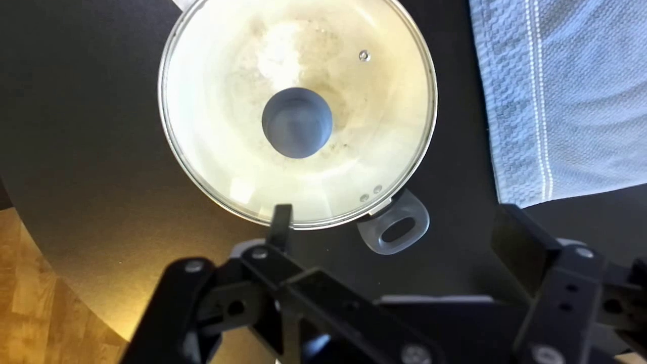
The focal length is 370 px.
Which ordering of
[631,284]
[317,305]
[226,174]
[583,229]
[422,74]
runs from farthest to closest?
[583,229] → [226,174] → [422,74] → [631,284] → [317,305]

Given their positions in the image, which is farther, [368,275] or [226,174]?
[368,275]

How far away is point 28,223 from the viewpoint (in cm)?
50.2

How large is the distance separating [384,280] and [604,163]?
0.329 m

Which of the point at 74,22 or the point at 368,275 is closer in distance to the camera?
the point at 74,22

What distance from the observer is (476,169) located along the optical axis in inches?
18.82

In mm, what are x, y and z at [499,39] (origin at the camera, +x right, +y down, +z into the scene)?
(185, -154, 396)

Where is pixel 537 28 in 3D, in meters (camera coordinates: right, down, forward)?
(0.226, -0.164, 0.394)

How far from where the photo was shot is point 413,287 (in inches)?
22.34

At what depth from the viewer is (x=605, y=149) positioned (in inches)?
18.26

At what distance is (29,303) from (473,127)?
6.698 ft

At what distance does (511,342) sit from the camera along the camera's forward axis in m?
0.084

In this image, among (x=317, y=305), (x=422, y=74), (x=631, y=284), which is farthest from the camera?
(x=422, y=74)

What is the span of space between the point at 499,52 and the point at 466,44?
1.39 inches

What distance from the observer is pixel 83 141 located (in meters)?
0.448

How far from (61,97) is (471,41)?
465mm

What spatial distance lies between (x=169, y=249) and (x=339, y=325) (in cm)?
50.4

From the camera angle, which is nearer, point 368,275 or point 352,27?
point 352,27

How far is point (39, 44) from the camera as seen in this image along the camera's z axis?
0.398 meters

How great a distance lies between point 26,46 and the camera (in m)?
0.399

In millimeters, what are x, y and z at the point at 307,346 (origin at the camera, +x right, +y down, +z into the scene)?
(-5, 45, 102)

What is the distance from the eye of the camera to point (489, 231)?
523mm

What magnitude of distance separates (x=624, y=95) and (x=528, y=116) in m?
0.109
